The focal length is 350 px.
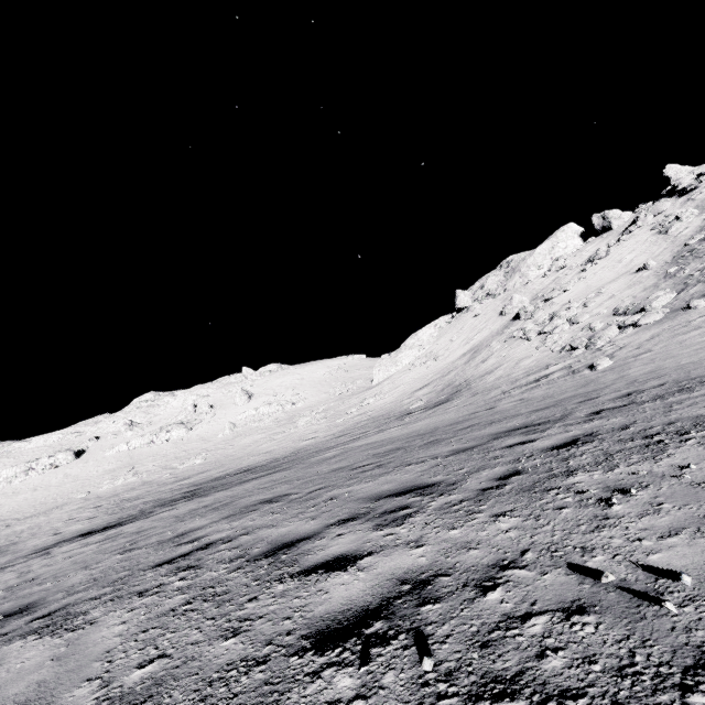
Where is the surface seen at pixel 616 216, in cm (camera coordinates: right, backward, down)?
(2821, -3769, -1455)

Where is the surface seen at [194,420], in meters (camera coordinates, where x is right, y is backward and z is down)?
(-25.00, -55.75, 10.71)

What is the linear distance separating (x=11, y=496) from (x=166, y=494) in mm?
32920

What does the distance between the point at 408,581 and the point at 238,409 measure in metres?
57.2

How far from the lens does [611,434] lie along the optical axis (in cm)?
480

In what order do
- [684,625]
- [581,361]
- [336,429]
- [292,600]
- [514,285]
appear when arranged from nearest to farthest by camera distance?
[684,625] < [292,600] < [581,361] < [336,429] < [514,285]

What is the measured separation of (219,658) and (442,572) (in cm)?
153

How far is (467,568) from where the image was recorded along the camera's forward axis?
7.84 ft

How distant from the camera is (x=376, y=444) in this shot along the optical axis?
14531mm

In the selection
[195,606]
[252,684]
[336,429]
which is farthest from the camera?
[336,429]

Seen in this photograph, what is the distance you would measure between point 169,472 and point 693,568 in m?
44.6

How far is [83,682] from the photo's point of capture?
2.41 meters

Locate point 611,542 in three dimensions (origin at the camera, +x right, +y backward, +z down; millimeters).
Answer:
(1613, -2191, 1181)

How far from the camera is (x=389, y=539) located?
333 cm

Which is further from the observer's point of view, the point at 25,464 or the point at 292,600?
the point at 25,464

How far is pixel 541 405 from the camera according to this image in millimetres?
10500

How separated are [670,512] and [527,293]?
139 ft

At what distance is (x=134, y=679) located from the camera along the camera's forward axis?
226cm

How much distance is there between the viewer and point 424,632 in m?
1.86

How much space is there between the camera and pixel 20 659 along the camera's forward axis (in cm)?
312

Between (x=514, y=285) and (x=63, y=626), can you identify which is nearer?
(x=63, y=626)

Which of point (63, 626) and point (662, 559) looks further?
point (63, 626)

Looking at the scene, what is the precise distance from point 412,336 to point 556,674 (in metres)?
56.4
